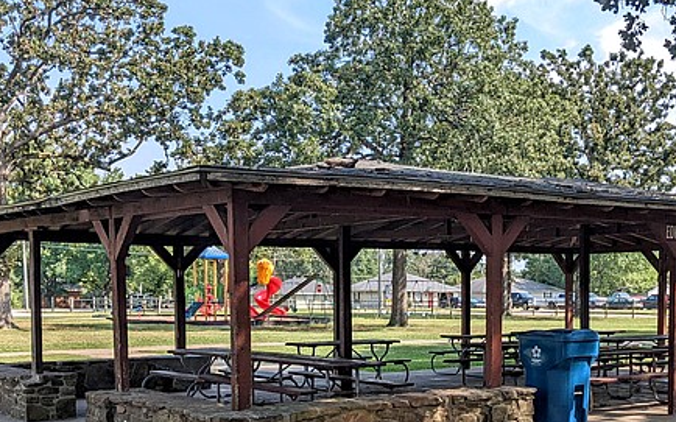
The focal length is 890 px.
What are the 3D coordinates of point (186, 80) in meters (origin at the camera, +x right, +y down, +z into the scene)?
(-4.95, -4.27, 30.32)

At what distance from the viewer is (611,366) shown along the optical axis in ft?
35.7

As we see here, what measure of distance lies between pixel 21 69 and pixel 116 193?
23.0m

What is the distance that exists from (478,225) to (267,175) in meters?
2.57

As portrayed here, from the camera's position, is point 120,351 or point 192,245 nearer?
point 120,351

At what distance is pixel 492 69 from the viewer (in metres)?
32.3

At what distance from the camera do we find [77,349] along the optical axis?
21.6m

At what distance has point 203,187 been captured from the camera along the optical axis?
24.8ft

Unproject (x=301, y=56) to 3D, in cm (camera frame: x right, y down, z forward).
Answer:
(-128, -557, 3312)

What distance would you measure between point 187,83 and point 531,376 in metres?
23.0

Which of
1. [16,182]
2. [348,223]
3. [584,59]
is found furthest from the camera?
[584,59]

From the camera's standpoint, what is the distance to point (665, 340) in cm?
1328

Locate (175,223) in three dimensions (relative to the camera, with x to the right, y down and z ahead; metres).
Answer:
(-2.08, 0.17, 11.71)

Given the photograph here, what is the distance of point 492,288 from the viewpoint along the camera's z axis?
8.84 m

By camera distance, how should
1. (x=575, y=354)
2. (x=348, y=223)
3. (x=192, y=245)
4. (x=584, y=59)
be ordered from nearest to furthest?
(x=575, y=354), (x=348, y=223), (x=192, y=245), (x=584, y=59)

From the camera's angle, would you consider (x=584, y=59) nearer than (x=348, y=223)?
No

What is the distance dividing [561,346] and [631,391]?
10.9 ft

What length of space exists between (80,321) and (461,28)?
19071 mm

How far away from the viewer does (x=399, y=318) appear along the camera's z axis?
33130 millimetres

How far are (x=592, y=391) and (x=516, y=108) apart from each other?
2199cm

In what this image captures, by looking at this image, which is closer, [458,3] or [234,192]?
[234,192]

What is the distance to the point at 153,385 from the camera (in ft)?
41.3

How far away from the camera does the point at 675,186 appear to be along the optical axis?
3694 cm
